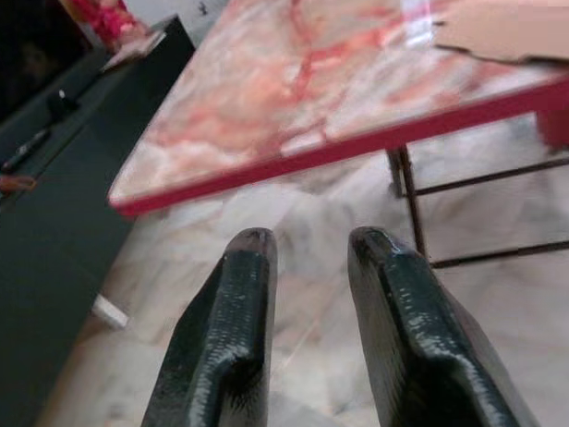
- Depth of the spot at x=509, y=326 from the viewer, in cm? No need to be exact.
- The range from the camera to the spot at x=509, y=326 is 83 cm.
- How far from the camera would you say the spot at x=242, y=102 is, in cm? No need to be exact.
- The camera sees the spot at x=242, y=102 at a depth of 36 cm.
- which is deeper the spot at x=346, y=387 or the spot at x=414, y=258
- Checking the spot at x=346, y=387 against the spot at x=414, y=258, the farther from the camera turns out to be the spot at x=346, y=387.
- Depth of the spot at x=414, y=276 from the viewer, in cm? No need to be exact.
- The picture puts the spot at x=414, y=276 at a depth of 7 cm.
- Please give distance of the spot at x=242, y=102 from the spot at x=414, y=276. Give it in cm. No need to be exact.
- The spot at x=242, y=102 and the spot at x=414, y=276 are 32 cm apart.
- So which is further, the spot at x=550, y=233 or the spot at x=487, y=65?
- Between the spot at x=487, y=65 and the spot at x=550, y=233, the one that lies farther from the camera is the spot at x=550, y=233.
